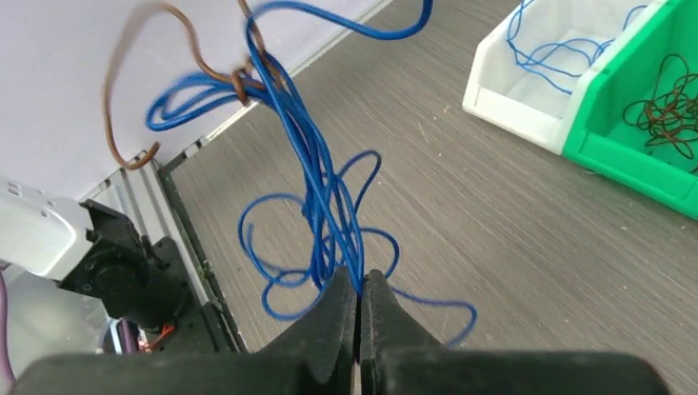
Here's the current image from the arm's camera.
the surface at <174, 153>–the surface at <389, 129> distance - 383 mm.
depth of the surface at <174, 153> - 749 mm.
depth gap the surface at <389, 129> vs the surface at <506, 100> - 110 mm.
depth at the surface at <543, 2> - 468 mm.
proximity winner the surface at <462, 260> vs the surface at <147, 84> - The surface at <462, 260>.
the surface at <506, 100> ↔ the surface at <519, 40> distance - 81 mm.
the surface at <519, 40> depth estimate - 477 mm.
